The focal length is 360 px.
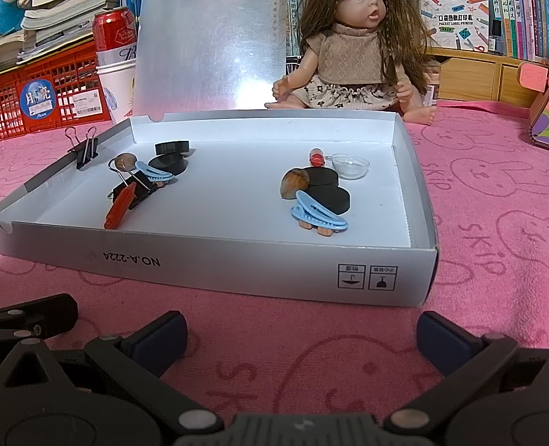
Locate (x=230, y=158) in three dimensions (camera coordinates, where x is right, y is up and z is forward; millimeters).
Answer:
(-41, 60, 333)

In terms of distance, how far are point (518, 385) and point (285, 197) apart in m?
0.208

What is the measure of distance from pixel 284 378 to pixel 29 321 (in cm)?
11.3

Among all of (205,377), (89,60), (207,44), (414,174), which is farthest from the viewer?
(89,60)

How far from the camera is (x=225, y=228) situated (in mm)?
236

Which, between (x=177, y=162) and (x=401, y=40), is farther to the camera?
(x=401, y=40)

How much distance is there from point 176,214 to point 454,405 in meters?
0.231

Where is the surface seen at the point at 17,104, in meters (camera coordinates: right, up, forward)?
(-0.530, 0.240, 0.577)

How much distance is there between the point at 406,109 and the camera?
1.414 ft

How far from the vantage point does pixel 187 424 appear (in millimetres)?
56

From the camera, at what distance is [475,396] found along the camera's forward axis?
58mm

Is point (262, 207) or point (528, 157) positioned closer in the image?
point (262, 207)

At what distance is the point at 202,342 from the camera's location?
15.8 cm

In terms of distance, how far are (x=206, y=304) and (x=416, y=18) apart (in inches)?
18.15

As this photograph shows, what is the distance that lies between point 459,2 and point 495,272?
479 millimetres

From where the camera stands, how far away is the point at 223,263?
17.3cm

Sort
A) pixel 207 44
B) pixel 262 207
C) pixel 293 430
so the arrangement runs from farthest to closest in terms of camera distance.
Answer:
pixel 207 44 → pixel 262 207 → pixel 293 430

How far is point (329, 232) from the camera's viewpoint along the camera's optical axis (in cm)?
21.9

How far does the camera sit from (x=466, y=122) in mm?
430

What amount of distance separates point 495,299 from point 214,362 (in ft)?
0.473

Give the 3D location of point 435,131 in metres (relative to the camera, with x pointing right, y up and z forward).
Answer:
(0.189, 0.109, 0.393)

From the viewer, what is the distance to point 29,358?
2.81 inches

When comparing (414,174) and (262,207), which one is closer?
(414,174)
